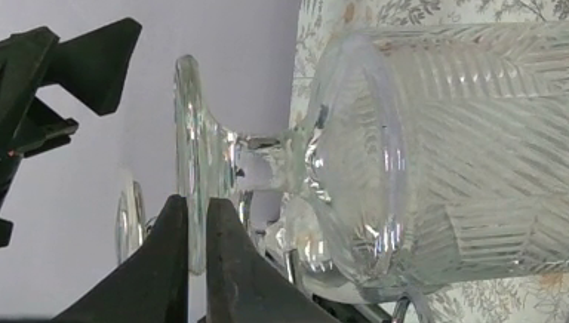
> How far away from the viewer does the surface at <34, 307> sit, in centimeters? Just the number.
81.9
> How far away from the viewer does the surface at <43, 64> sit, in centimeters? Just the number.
35.6
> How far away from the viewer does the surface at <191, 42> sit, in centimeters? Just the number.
82.9
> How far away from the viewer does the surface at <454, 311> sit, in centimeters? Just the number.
51.0
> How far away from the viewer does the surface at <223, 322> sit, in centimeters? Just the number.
8.1
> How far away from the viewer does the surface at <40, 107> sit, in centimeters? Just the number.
44.9
